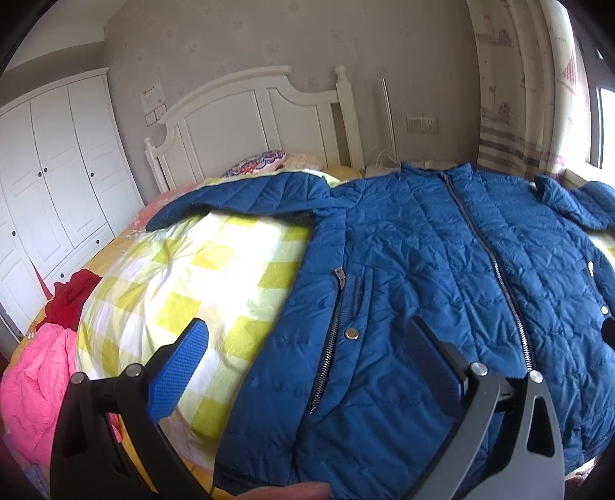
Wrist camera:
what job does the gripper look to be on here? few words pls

handling or folding a jacket

Depth order question: does pixel column 232, row 188 come after pixel column 218, row 304 going away from the camera? Yes or no?

Yes

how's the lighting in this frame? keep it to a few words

daylight from right, fairly clear

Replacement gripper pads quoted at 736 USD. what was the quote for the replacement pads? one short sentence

The pads were quoted at 736 USD.

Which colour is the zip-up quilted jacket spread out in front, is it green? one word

Blue

